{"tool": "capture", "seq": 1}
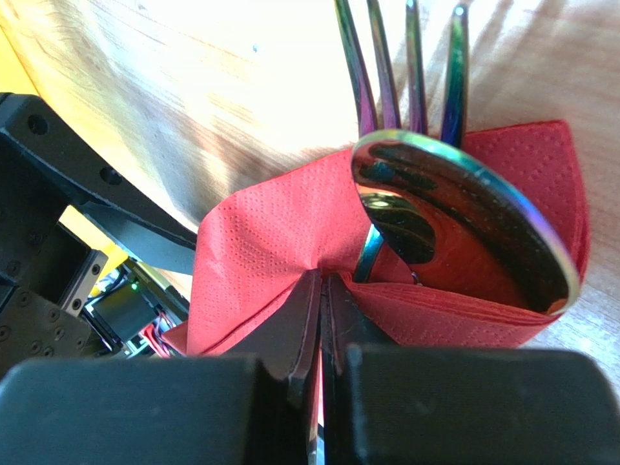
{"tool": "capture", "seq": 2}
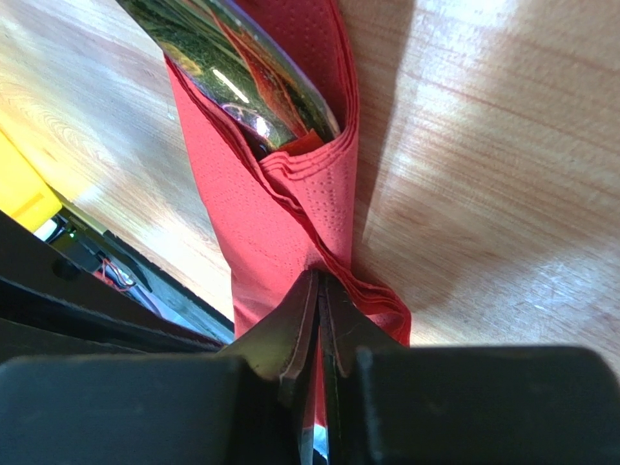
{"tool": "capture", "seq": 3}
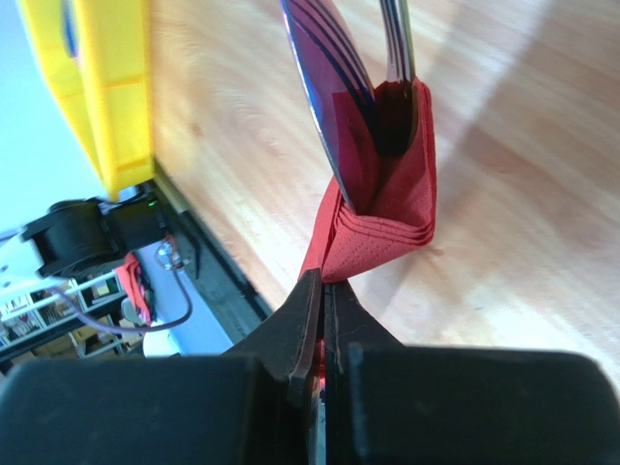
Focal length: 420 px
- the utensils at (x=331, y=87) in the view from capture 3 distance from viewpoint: 10.0 centimeters
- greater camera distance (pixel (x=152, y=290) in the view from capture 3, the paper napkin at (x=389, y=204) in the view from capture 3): pixel (x=152, y=290) in the view from capture 3
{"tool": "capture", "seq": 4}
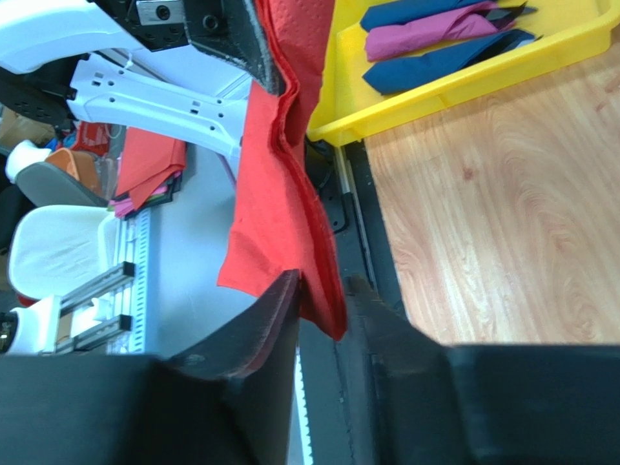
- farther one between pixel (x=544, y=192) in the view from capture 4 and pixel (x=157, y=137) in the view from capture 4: pixel (x=157, y=137) in the view from capture 4
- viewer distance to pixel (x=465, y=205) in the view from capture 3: 17.8 centimeters
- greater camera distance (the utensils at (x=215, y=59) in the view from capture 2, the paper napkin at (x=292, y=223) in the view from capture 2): the paper napkin
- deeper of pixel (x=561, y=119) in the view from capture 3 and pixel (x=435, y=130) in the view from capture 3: pixel (x=435, y=130) in the view from capture 3
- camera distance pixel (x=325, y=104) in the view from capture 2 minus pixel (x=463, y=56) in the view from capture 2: 2.2 centimeters
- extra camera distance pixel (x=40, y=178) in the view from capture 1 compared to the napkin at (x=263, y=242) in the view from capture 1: 4.8 centimeters
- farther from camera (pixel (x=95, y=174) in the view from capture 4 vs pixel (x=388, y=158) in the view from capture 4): pixel (x=95, y=174) in the view from capture 4
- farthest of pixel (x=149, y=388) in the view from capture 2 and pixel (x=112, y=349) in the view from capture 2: pixel (x=112, y=349) in the view from capture 2
